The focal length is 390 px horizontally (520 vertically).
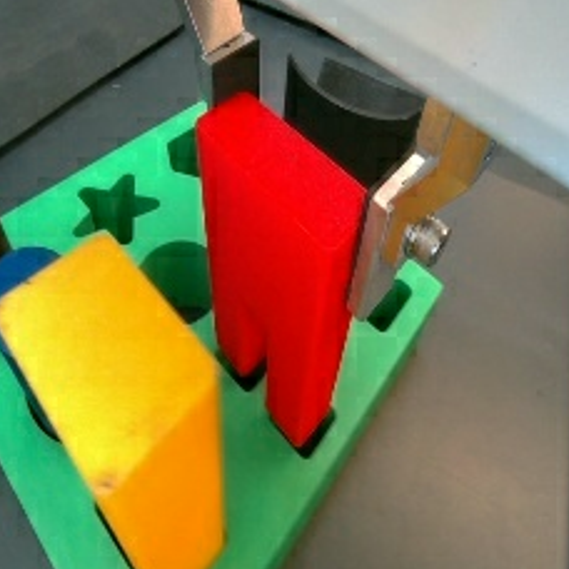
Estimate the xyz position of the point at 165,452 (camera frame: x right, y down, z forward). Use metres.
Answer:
(-0.024, 0.026, 0.077)

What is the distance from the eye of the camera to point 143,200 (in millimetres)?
270

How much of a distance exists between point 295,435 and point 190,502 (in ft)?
0.276

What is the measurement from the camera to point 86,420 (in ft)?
0.243

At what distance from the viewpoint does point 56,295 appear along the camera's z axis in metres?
0.090

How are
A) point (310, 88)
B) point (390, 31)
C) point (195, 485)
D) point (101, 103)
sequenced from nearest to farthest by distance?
point (390, 31), point (195, 485), point (310, 88), point (101, 103)

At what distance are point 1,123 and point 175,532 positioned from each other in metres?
0.376

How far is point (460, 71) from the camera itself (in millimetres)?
68

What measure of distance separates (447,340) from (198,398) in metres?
0.260

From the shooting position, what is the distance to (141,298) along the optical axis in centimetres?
9.1

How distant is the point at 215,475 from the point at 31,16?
428 millimetres

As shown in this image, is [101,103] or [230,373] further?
[101,103]

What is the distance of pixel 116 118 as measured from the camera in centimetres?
40.2

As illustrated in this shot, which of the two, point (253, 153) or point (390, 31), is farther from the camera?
point (253, 153)

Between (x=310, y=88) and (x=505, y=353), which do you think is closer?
(x=505, y=353)

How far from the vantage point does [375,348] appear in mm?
225

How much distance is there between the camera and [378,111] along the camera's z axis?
0.425 m

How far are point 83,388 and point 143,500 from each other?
2.1 cm

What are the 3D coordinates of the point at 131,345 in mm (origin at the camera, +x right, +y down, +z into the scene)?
(-33, 10, 83)

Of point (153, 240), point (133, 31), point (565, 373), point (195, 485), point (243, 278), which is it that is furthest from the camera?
point (133, 31)

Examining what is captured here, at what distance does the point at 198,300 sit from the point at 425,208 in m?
0.198

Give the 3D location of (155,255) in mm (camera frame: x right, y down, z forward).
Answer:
(-82, -14, 247)

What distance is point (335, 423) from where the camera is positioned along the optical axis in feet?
0.647
